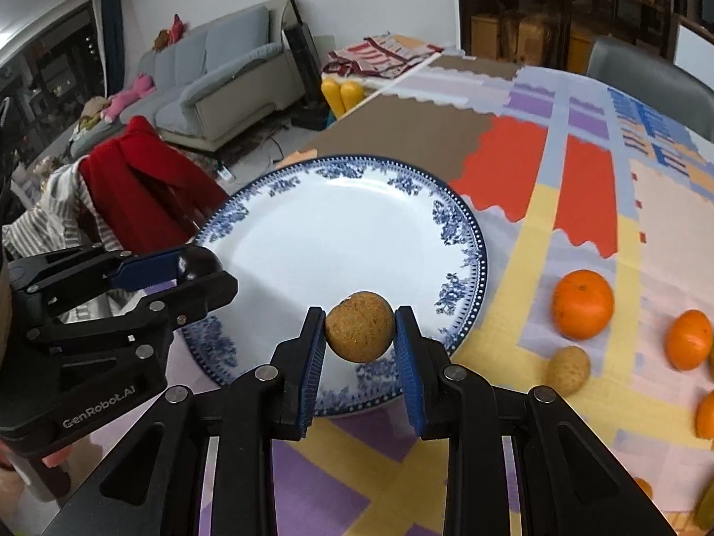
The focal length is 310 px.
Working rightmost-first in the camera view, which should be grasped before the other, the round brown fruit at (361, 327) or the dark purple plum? The round brown fruit
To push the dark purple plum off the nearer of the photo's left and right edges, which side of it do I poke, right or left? Right
